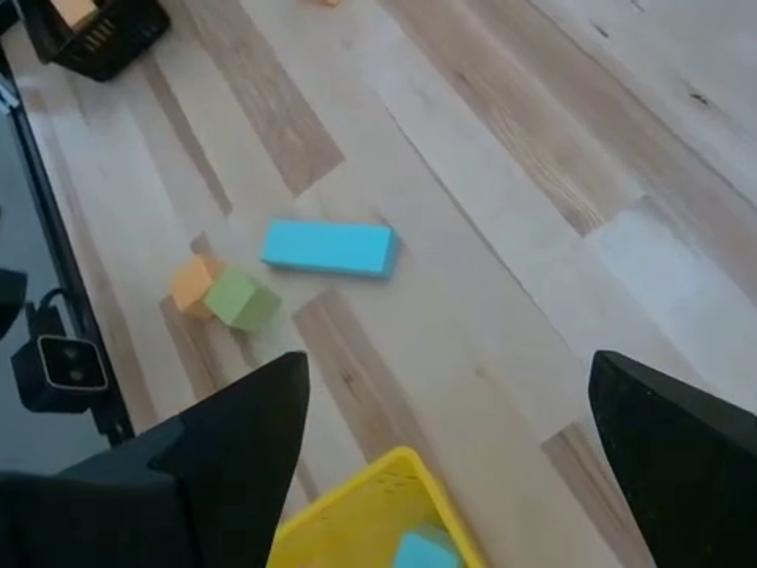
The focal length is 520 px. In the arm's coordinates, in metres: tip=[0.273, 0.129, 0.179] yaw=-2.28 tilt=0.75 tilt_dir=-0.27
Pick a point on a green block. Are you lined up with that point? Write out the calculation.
Green block: pixel (242, 300)
Going straight down, the gripper lands at: (553, 422)
Gap right in the picture ≈ -0.180 m
Gap up in the picture ≈ 0.075 m
Picture right, in the arm's axes = (cos(yaw), sin(yaw)) = (cos(-2.28), sin(-2.28)) = (-0.651, -0.759)
Picture up, in the arm's axes = (-sin(yaw), cos(yaw)) = (0.759, -0.651)
Move = gap right · picture right + gap up · picture up = -0.180 · (-0.651, -0.759) + 0.075 · (0.759, -0.651) = (0.174, 0.088) m
Target = tip + move = (0.273, 0.129) + (0.174, 0.088) = (0.447, 0.217) m
Length of the move = √(0.174² + 0.088²) = 0.195 m
Lined up (within 0.02 m)? 0.195 ≥ 0.02, so no
